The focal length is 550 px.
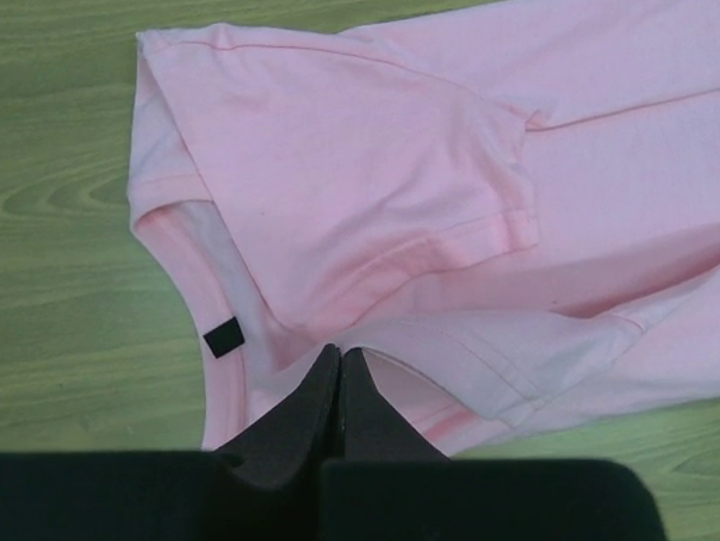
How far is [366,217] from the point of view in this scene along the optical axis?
1.036 feet

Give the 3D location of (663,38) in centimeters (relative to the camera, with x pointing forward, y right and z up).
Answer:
(32.7, 18.1, 13.8)

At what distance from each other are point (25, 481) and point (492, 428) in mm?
306

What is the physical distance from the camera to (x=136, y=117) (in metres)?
0.311

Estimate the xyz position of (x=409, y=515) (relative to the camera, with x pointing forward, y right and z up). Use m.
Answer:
(0.031, 0.003, -0.014)

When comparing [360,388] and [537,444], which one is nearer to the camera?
[360,388]

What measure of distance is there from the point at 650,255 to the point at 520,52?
0.144m

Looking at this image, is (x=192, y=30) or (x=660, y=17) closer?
(x=192, y=30)

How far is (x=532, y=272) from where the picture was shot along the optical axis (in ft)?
1.067

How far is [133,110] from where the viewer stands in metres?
0.318

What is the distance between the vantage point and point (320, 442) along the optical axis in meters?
0.086

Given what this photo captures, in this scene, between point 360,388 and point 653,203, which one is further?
point 653,203

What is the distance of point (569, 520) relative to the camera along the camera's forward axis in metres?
0.031

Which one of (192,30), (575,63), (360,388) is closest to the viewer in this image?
(360,388)

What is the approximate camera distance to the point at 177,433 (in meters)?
0.317

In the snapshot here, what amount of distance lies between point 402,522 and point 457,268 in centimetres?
29.7

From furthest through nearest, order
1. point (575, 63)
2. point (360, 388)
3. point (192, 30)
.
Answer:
point (575, 63)
point (192, 30)
point (360, 388)

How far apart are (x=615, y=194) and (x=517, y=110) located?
0.078 m

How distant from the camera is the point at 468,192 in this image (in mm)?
319

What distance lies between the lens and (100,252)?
0.316m

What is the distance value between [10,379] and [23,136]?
0.139m

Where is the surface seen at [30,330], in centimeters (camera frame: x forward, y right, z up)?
(31.4, -19.0, -3.4)

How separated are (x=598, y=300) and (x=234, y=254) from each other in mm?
217
